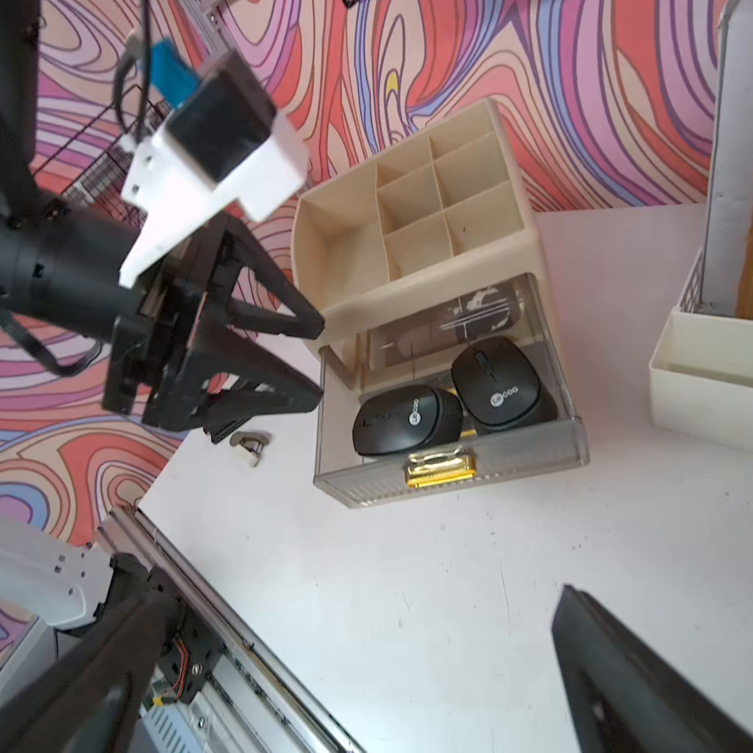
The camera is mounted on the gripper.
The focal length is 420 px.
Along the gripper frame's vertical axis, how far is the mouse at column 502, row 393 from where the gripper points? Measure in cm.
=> 6.6 down
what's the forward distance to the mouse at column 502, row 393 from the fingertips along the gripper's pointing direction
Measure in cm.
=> 21.7
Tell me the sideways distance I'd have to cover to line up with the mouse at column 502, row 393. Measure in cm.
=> 10.3 to the right
